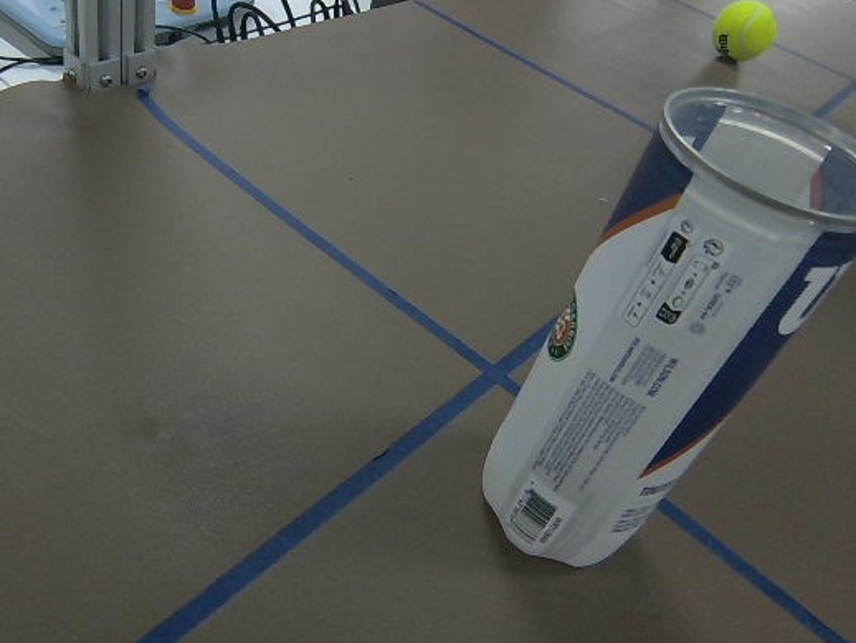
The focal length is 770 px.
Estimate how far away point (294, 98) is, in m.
0.649
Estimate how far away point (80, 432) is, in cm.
36.9
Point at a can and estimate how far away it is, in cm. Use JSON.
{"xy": [732, 232], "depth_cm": 23.1}
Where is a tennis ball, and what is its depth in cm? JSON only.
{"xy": [744, 27], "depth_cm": 86.6}
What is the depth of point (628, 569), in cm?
36.5
